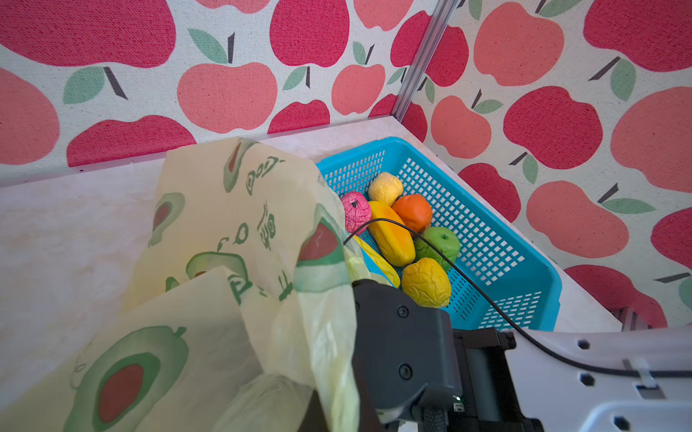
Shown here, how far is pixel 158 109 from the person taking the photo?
41.1 centimetres

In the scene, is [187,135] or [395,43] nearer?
[187,135]

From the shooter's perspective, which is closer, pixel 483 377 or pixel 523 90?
pixel 483 377

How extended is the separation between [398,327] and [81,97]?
1.645ft

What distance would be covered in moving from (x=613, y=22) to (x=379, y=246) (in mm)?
558

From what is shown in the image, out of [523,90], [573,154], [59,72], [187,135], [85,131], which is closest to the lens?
[59,72]

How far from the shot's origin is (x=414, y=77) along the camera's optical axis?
0.732 m

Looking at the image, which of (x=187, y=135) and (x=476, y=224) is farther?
(x=187, y=135)

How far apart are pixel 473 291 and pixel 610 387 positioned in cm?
32.9

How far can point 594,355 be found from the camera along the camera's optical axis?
0.136 metres

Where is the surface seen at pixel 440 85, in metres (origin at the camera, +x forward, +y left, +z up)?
(0.699, -0.289, 0.341)

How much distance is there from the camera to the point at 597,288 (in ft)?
1.825

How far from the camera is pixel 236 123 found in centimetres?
51.2

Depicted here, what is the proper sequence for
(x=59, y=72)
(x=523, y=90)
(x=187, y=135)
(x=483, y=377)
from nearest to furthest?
(x=483, y=377), (x=59, y=72), (x=187, y=135), (x=523, y=90)

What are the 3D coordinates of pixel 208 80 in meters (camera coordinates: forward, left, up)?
(0.429, 0.234, 0.218)

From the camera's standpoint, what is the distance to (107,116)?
1.233 ft

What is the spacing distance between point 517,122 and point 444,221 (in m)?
0.338

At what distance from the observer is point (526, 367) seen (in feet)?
0.490

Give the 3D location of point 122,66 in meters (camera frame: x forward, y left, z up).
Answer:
(0.349, 0.317, 0.196)

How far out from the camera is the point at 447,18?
629mm

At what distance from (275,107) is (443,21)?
1.603 feet

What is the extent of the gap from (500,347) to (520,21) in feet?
2.160

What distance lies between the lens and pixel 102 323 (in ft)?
0.877
